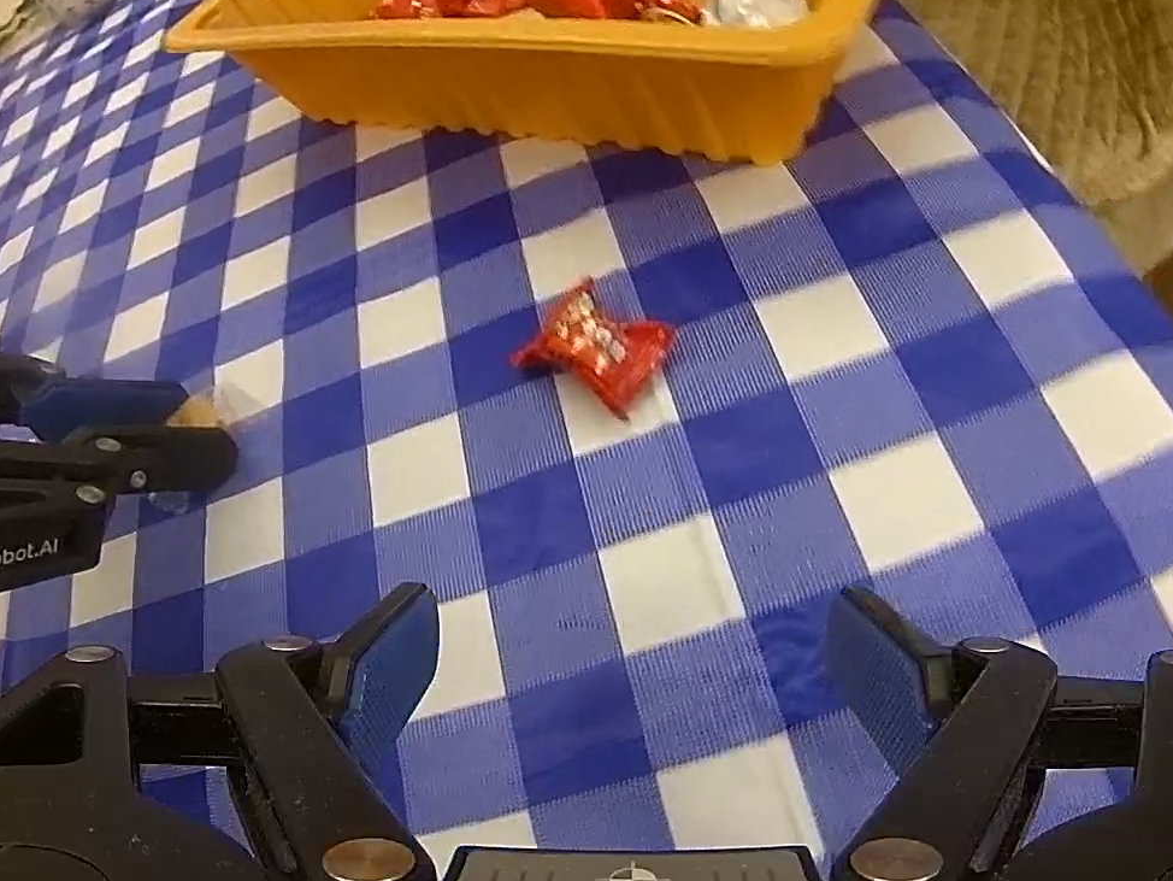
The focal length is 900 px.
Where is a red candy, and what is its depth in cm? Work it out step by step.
Location: (609, 353)
Edges: (547, 319), (650, 380)
Apparent size = √((650 - 547)² + (380 - 319)²) = 120 px
Physical size ≈ 3.1 cm
Depth = focal length × physical size / apparent size = 900 × 3.1 / 120 = 23.2 cm
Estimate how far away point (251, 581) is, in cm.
22.9
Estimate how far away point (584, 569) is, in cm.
20.7
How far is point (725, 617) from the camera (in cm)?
19.2
